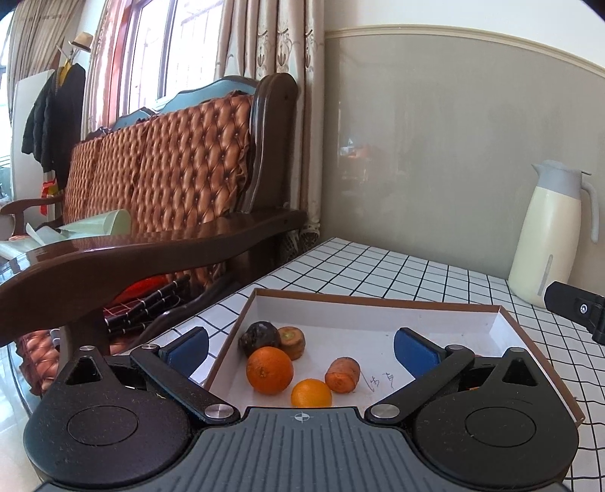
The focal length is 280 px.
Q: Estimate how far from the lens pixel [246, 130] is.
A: Somewhere near 22.0 inches.
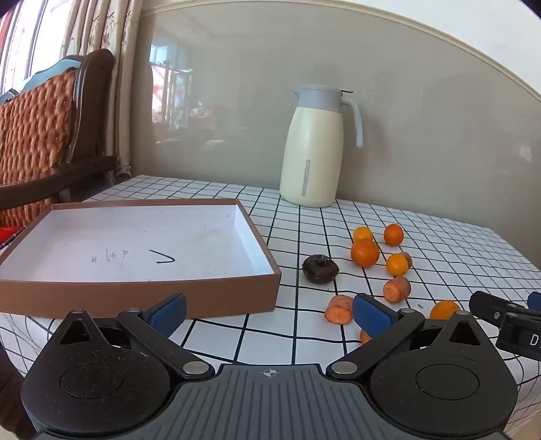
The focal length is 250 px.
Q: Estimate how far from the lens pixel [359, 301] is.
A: Somewhere near 5.0 inches.
